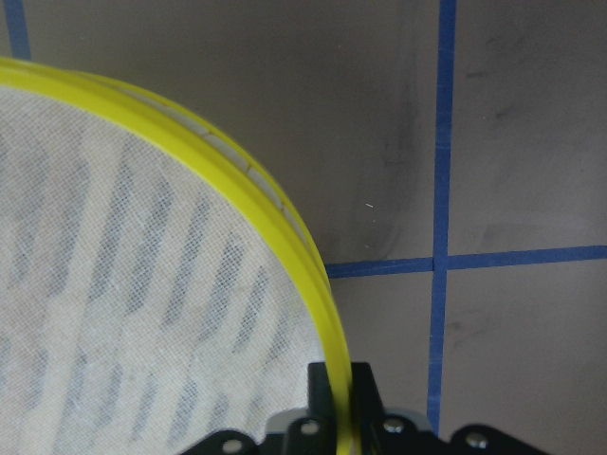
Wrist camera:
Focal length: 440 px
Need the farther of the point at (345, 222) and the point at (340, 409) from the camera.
point at (345, 222)
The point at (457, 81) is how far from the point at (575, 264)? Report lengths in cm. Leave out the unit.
15.4
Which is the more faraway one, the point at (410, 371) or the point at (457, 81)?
point at (410, 371)
